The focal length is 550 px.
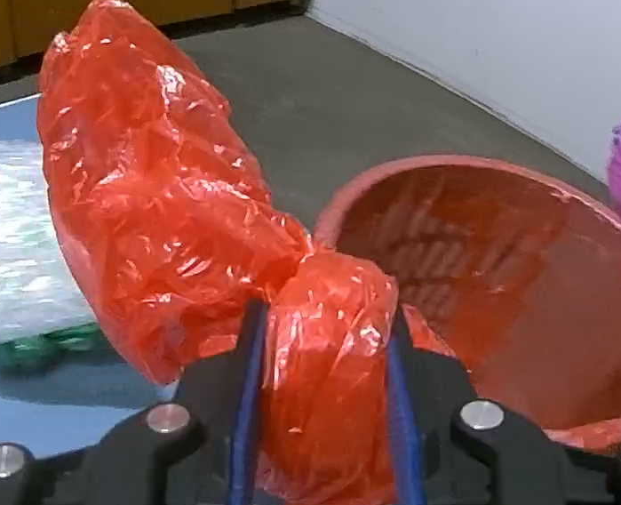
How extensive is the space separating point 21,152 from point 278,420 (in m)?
0.227

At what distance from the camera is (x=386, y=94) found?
159.5cm

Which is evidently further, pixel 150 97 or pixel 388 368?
pixel 150 97

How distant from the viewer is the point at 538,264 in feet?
1.510

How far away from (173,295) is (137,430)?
0.046 m

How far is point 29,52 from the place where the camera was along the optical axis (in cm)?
141.4

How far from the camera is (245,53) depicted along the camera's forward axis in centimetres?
169.9

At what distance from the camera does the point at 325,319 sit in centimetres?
10.4

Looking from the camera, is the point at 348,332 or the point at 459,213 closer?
the point at 348,332

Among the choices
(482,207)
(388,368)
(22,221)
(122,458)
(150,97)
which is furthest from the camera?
(482,207)

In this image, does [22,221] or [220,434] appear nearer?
[220,434]

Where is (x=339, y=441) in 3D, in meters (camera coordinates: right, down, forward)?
(0.005, 0.036, 0.099)

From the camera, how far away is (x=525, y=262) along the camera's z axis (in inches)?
18.46

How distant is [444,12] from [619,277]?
1388mm

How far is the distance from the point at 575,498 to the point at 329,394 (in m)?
0.048

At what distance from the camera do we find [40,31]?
4.585 feet

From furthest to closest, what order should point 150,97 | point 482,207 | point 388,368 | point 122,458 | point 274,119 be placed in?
point 274,119 → point 482,207 → point 150,97 → point 388,368 → point 122,458

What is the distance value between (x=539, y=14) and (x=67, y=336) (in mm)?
1449

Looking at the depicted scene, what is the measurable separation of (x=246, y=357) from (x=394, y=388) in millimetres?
26

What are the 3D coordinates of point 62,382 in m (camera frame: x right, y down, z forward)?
(-0.123, 0.068, 0.249)

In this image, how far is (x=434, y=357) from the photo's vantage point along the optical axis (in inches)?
3.66

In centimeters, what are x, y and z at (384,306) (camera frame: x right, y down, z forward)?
(1.5, 1.1, 10.9)

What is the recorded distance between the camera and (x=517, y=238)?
0.463m
